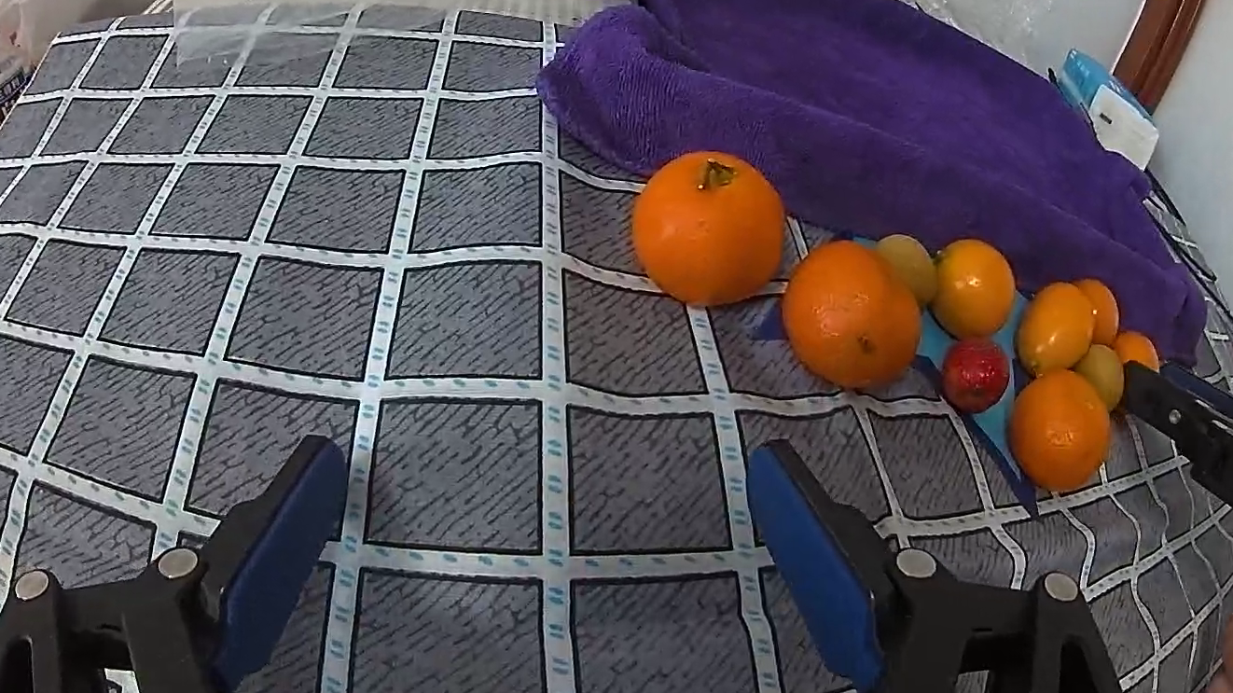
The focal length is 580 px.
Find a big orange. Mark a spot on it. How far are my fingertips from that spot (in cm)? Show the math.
Where the fingertips would meet: pixel (545, 439), depth: about 13.1 cm
Big orange: pixel (708, 228), depth: about 13.4 cm
Forward = object depth - fingertip depth = 13.4 - 13.1 = 0.3 cm
Right of the fingertips: about 3.9 cm
Down from the fingertips: about -4.9 cm
Straight-line distance = sqrt(forward^2 + right^2 + down^2) = sqrt(0.3^2 + 3.9^2 + (-4.9)^2) = 6.3 cm
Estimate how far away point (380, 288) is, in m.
0.143
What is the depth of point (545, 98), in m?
0.181
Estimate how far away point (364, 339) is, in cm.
13.3
